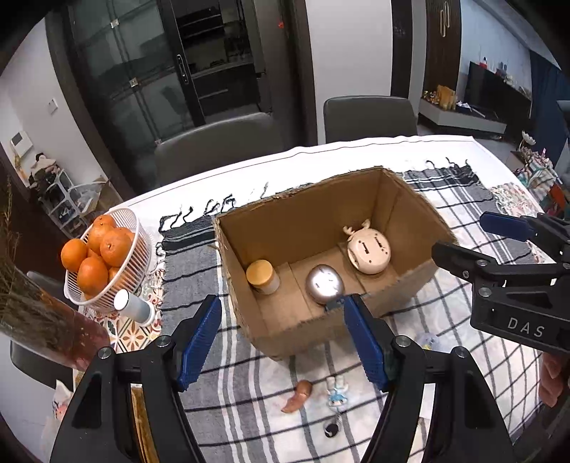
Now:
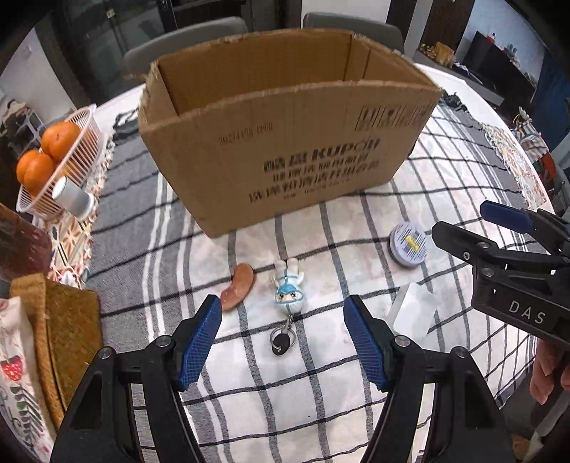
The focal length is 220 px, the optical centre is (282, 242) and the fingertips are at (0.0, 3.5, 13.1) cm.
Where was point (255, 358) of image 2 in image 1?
[312, 440]
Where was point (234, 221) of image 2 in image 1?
[293, 349]
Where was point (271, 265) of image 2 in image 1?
[324, 378]
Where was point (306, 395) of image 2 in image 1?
[348, 460]
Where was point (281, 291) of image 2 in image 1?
[332, 399]
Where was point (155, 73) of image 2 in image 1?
[218, 232]
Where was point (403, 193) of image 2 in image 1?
[423, 303]
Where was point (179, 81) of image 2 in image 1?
[238, 233]
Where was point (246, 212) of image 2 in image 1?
[301, 340]
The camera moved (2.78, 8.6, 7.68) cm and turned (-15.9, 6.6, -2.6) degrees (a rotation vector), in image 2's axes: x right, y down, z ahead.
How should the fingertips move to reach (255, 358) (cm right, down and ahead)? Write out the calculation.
Match in image 1: (312, 440)
Lens distortion: too large to triangulate
Depth: about 18.8 cm
Right of the camera: about -2.6 cm
Down from the camera: about 11.2 cm
From the fingertips = (right, down, depth) - fingertips = (-2.6, 11.2, 18.8) - (0.0, 3.5, 13.1) = (-2.6, 7.7, 5.7) cm
Between the fingers? no
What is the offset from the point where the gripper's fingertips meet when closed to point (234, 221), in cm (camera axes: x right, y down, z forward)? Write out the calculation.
Match in image 1: (293, 349)
Lens distortion: too large to triangulate
Depth: about 20.9 cm
Right of the camera = (x - centre x) * depth / focal length = (234 - 282) * 20.9 / 220 = -4.6 cm
Down from the camera = (y - centre y) * depth / focal length = (221 - 242) * 20.9 / 220 = -2.0 cm
From the fingertips = (right, down, depth) - fingertips = (-4.6, -2.0, 20.9) - (0.0, 3.5, 13.1) = (-4.6, -5.5, 7.8) cm
Between the fingers? no
